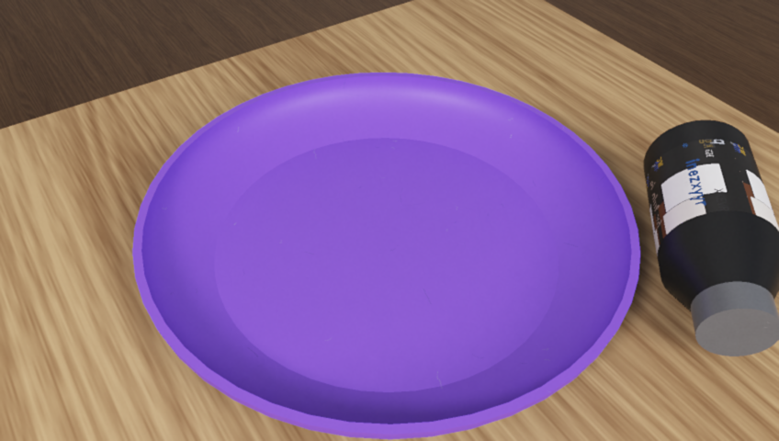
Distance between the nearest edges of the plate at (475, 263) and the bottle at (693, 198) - 1.0 cm
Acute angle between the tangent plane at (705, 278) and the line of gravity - 33 degrees
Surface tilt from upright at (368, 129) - 66 degrees
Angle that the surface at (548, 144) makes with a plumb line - 40 degrees
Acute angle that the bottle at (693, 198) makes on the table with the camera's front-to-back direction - 9 degrees
